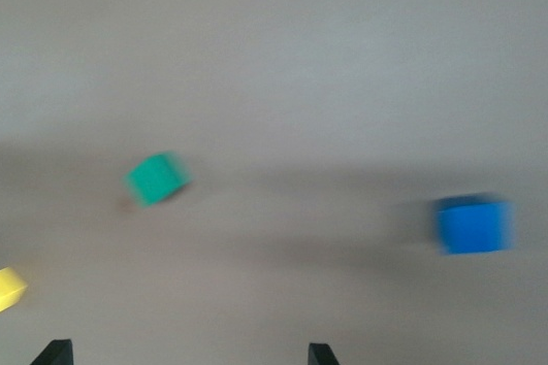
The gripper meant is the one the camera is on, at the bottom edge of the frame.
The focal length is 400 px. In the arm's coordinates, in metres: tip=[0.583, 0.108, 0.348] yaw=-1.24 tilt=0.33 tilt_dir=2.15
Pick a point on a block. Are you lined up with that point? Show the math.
Block: at (161, 175)
Where the gripper would land: (299, 200)
Offset right in the image ≈ -0.164 m
Offset up in the image ≈ 0.032 m
Image right, in the arm's axes = (cos(yaw), sin(yaw)) = (cos(-1.24), sin(-1.24)) = (0.325, -0.946)
Image up, in the arm's axes = (-sin(yaw), cos(yaw)) = (0.946, 0.325)
Move = offset right × image right + offset up × image up = -0.164 × (0.325, -0.946) + 0.032 × (0.946, 0.325) = (-0.023, 0.166) m
New position = tip + move = (0.583, 0.108) + (-0.023, 0.166) = (0.560, 0.274) m
Distance to move = √((-0.023)² + 0.166²) = 0.168 m
Lined up (within 0.02 m)? 0.168 ≥ 0.02, so no
